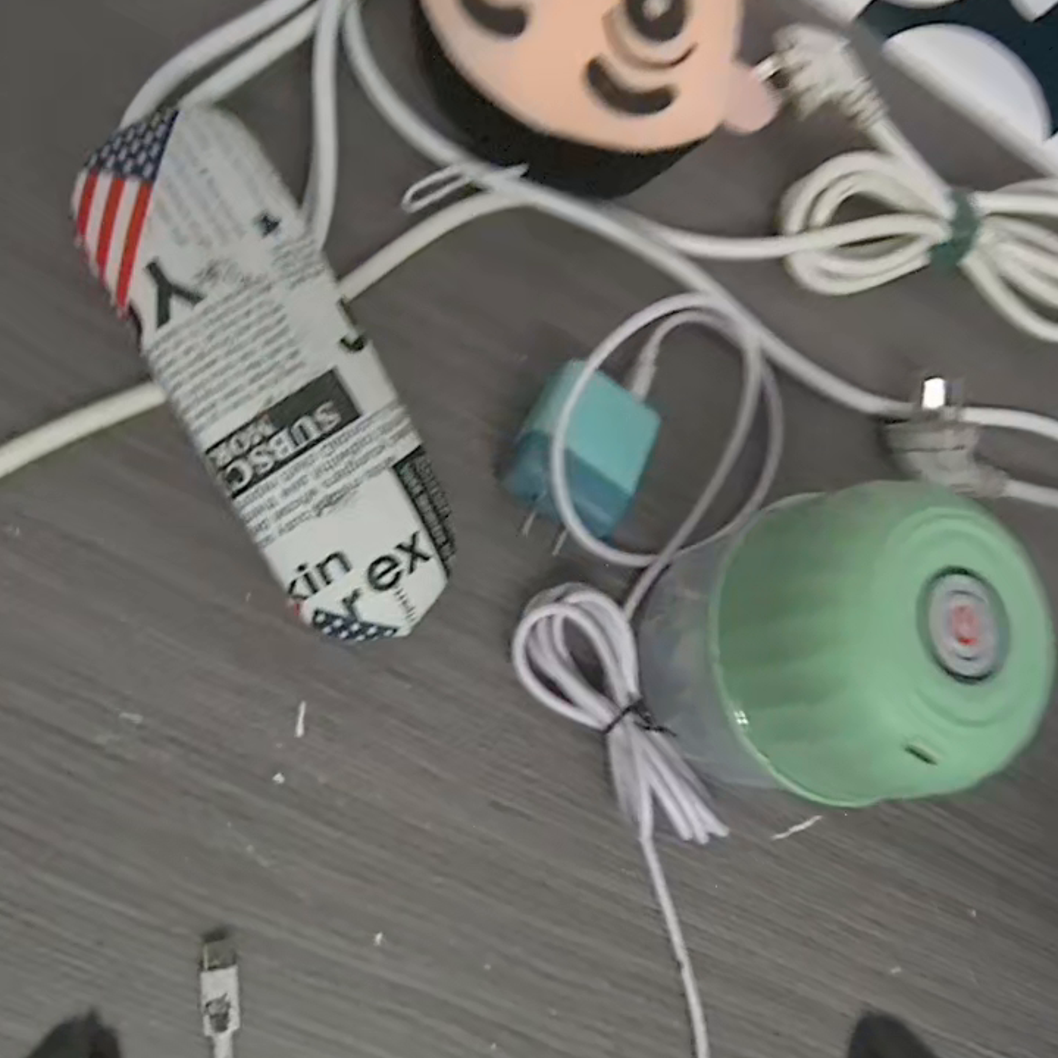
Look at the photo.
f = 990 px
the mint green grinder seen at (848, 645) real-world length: 4.7 inches.
